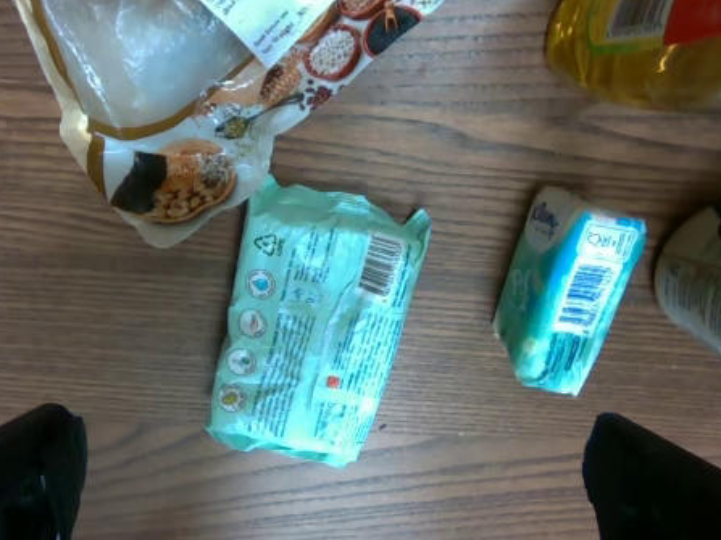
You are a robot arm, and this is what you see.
If you stood beside the camera facing the same way as the lens, which side is the tissue pack on, left or right?
A. right
B. left
A.
If the camera swivels sideways, in which direction, right or left, does the tissue pack get centred before it is lost?
A. left
B. right
B.
In the horizontal range covered by the yellow bottle near (686,24) and the green packet near (321,323), is the yellow bottle near (686,24) at the left or right end?
A. right
B. left
A.
If the photo were flipped upside down, which of the tissue pack or the yellow bottle near (686,24) would end up nearer the bottom edge?
A. the tissue pack
B. the yellow bottle
B.
With y measured downward from the top of the image, whose center has the higher y number, the yellow bottle near (686,24) or the tissue pack?
A. the yellow bottle
B. the tissue pack
B.
If the arm is centered on the green packet near (321,323) and needs to be centered on the yellow bottle near (686,24), does it move left or right in the camera view?
A. right
B. left
A.
